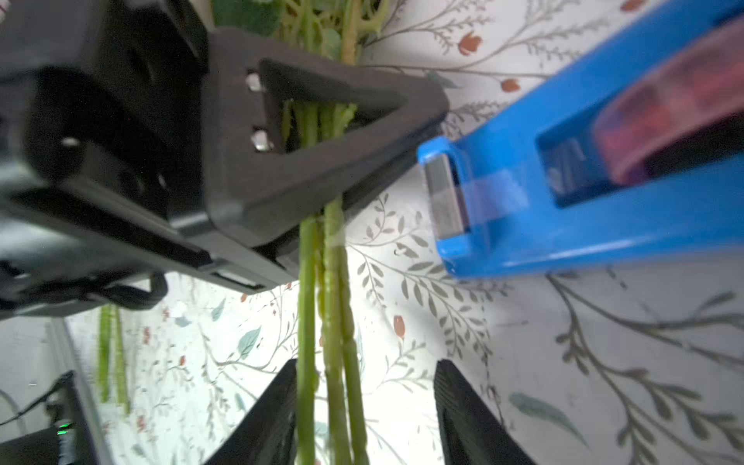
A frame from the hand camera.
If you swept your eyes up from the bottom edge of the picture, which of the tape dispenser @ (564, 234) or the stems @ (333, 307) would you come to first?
the stems

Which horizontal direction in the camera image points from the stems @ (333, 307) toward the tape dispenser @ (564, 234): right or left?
right

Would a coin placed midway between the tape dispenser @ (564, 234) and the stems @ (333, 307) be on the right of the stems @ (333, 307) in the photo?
yes

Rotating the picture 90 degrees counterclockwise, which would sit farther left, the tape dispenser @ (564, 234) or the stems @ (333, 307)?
the tape dispenser

